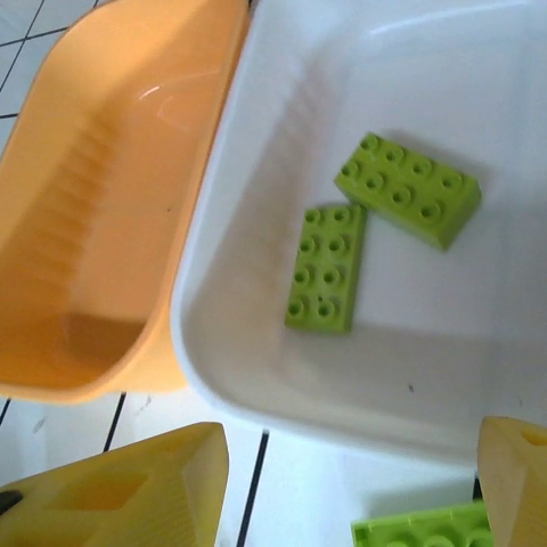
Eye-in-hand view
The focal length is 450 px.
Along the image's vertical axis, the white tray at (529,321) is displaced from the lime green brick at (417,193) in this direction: down.
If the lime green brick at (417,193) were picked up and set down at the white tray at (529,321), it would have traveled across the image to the right.
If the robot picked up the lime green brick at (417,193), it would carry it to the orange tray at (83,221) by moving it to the left in the frame.
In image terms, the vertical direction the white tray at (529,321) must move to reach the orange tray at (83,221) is up.
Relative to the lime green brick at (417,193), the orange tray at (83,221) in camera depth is farther.
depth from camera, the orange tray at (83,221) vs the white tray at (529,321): farther
